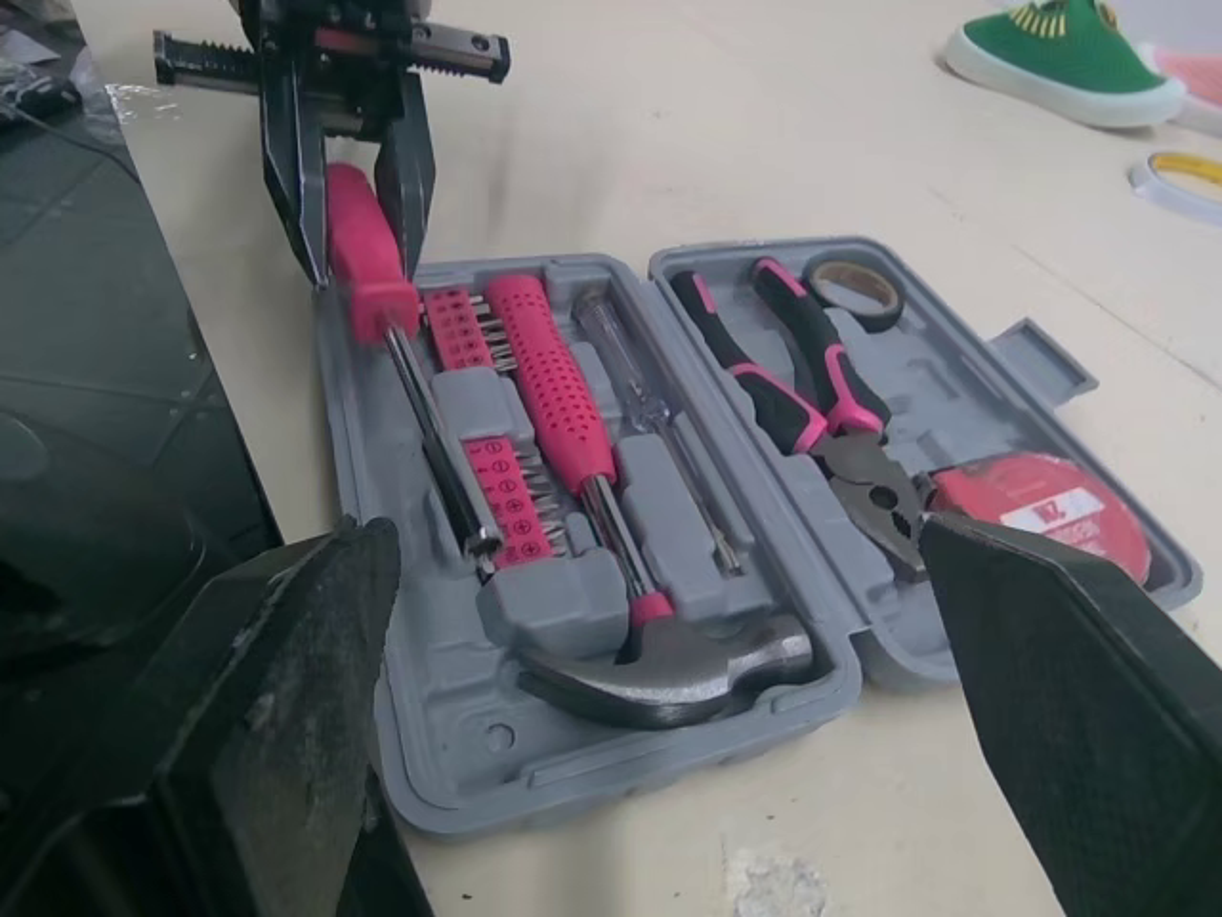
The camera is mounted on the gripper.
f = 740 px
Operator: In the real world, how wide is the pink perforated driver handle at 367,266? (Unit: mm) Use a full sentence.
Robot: To grasp the pink perforated driver handle at 367,266, the gripper must open about 20 millimetres.
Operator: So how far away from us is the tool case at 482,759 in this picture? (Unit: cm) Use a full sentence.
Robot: The distance between the lens and the tool case at 482,759 is 17.5 centimetres.
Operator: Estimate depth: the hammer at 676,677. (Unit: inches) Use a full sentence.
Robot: Looking through the camera, the hammer at 676,677 is about 7.2 inches away.
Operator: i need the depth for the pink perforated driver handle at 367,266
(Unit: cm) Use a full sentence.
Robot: The pink perforated driver handle at 367,266 lies at roughly 21.4 centimetres from the camera.
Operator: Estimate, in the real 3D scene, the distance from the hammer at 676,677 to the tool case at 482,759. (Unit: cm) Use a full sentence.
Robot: The tool case at 482,759 lies at a distance from the hammer at 676,677 of about 5.0 centimetres.
